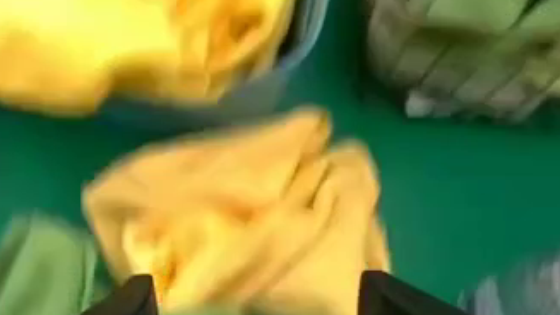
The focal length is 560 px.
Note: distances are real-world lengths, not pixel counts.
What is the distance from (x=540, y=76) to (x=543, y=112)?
3.40 inches

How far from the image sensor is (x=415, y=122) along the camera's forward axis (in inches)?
18.30

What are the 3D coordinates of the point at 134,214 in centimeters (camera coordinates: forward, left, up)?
(34.7, 9.3, -3.6)

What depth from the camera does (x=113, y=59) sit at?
0.292 m

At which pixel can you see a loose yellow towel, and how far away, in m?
(238, 223), 0.335 m

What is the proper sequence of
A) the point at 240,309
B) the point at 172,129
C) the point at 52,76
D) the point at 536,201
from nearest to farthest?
the point at 52,76
the point at 240,309
the point at 172,129
the point at 536,201

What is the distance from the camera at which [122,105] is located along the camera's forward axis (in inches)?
14.32

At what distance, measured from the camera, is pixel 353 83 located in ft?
1.551

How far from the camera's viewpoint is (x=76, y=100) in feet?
0.982

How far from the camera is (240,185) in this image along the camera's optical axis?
34.5 centimetres

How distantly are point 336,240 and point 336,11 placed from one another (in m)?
0.236

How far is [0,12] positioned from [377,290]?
278 mm

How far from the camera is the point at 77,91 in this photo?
0.296 metres

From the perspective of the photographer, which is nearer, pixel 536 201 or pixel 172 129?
pixel 172 129

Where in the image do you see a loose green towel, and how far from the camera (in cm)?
[41,309], 30.0 cm

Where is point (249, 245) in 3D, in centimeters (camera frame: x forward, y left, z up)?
(31.7, 1.8, -5.1)

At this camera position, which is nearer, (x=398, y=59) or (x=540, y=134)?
(x=398, y=59)

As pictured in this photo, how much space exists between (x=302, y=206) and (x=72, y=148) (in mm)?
176

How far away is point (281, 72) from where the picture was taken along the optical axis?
1.074 feet
